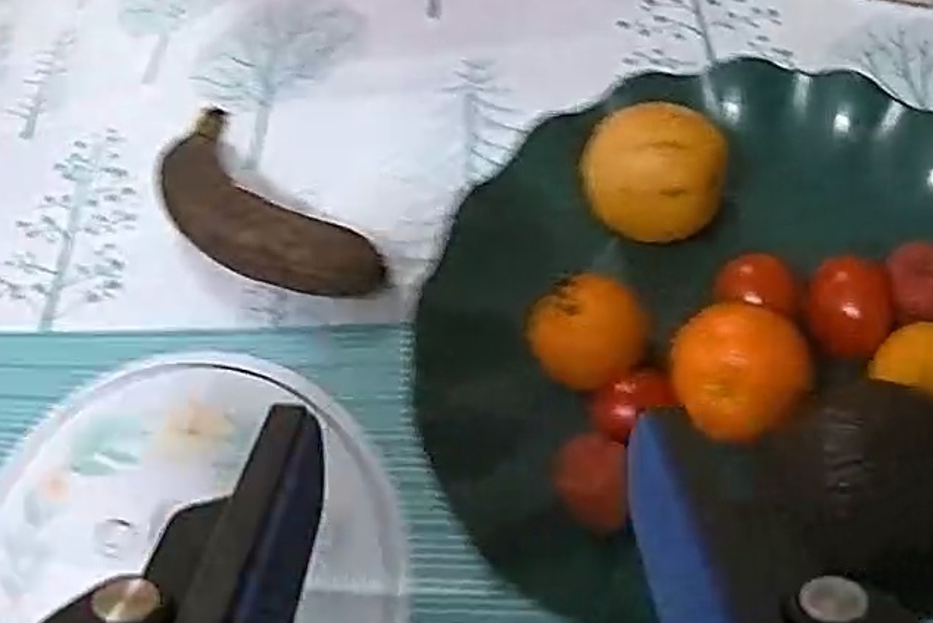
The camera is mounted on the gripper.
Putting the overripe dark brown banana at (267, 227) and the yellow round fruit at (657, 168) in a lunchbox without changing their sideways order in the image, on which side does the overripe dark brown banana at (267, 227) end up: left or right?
left
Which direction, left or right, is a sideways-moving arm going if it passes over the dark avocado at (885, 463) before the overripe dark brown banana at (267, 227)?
left
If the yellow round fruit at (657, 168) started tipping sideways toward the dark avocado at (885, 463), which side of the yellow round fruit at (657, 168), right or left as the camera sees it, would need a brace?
right
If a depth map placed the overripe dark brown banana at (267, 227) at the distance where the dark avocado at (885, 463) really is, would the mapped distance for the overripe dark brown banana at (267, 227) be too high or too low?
too low
